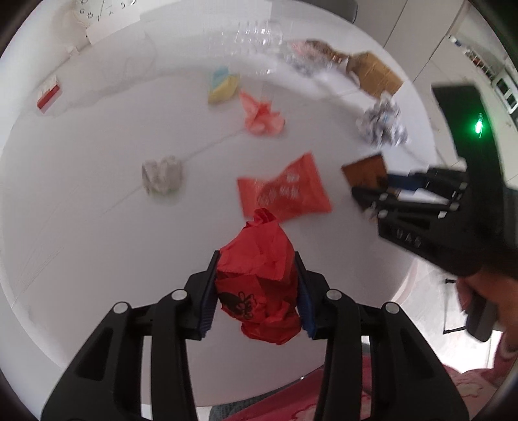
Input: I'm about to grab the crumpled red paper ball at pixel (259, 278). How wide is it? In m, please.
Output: 0.039 m or so.
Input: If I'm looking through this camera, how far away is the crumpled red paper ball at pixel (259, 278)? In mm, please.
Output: That's 84 mm.
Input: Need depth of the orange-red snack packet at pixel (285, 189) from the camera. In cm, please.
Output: 15.5 cm or so.
